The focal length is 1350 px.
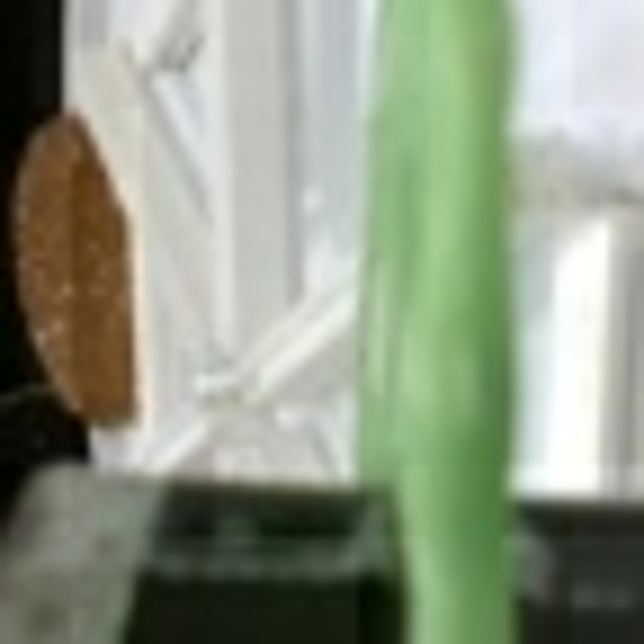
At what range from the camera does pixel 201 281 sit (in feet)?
0.732

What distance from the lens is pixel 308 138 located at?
20.2 cm

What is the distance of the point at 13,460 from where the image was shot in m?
0.703

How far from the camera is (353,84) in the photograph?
7.71 inches

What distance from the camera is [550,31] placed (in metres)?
0.152

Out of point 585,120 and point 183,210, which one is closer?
point 585,120

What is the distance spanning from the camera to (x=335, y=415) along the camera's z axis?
20.2cm

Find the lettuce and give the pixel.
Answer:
[442,362]

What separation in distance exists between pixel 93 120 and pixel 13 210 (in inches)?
15.73

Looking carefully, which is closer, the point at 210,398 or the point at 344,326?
the point at 344,326

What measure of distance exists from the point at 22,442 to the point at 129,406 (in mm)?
404

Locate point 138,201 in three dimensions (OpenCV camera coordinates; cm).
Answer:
(-3.2, -2.1, 24.0)

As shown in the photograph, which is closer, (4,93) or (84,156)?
(84,156)

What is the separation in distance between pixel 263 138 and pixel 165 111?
2.40 inches

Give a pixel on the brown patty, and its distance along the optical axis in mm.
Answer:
(76, 272), 329 mm

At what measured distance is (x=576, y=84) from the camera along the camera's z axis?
0.149 meters

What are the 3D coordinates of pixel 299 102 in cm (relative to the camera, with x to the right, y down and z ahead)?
(-0.3, -3.2, 20.1)

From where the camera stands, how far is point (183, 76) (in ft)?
0.870

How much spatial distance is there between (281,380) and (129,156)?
7.2 cm
